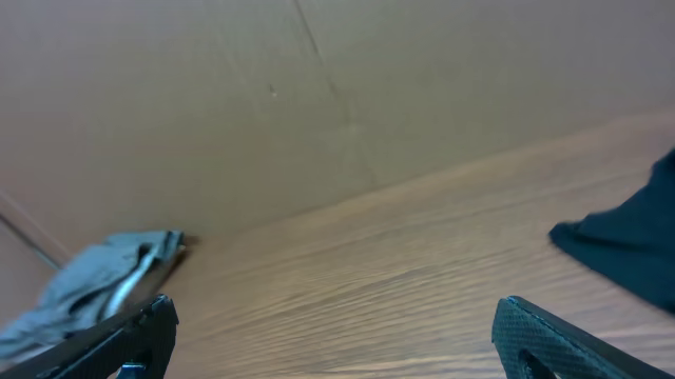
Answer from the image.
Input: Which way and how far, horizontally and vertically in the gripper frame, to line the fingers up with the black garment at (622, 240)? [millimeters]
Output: 262 millimeters to the right / 101 millimeters down
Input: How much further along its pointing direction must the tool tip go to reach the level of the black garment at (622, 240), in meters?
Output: 0.191 meters
